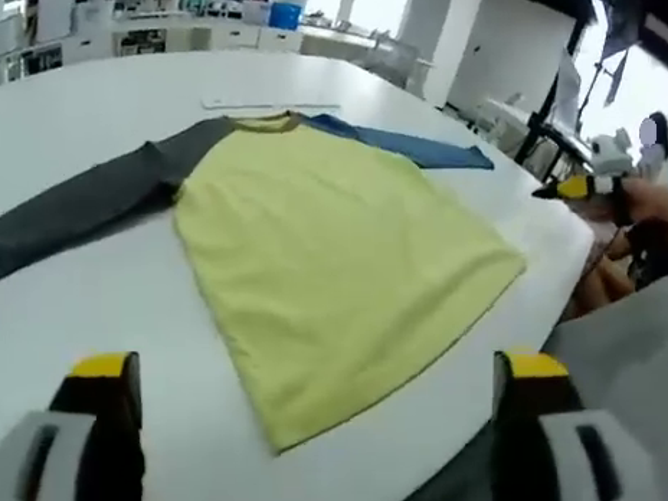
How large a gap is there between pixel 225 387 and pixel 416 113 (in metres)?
0.814

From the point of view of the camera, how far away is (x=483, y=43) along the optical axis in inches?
146.97

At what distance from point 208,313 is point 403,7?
5.952m

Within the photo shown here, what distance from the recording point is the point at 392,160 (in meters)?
0.447

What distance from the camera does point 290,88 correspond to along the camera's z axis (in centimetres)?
63.7

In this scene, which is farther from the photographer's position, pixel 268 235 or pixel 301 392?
pixel 268 235

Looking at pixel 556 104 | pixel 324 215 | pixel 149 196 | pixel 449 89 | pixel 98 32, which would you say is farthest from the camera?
pixel 449 89

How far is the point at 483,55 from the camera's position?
12.556 feet

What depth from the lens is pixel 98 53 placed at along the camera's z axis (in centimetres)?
130.2

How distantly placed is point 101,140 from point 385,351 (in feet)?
1.461

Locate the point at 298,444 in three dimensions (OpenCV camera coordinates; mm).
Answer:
(-19, 120, 158)

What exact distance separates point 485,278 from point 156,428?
336mm

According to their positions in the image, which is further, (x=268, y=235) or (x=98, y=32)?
(x=98, y=32)

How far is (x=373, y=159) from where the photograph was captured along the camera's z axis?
445 mm

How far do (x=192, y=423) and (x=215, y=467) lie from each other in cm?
3.1

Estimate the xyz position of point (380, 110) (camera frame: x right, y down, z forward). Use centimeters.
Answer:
(11.8, -34.0, 67.8)

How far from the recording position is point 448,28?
3.190 metres

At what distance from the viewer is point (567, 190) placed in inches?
12.95

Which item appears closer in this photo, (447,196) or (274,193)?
(274,193)

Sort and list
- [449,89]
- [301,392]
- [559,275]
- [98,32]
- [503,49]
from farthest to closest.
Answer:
[449,89] > [503,49] > [98,32] > [559,275] > [301,392]

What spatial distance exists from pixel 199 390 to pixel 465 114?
17.781 feet

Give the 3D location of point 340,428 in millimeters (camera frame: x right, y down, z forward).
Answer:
(6, 115, 172)

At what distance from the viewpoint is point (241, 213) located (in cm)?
28.4
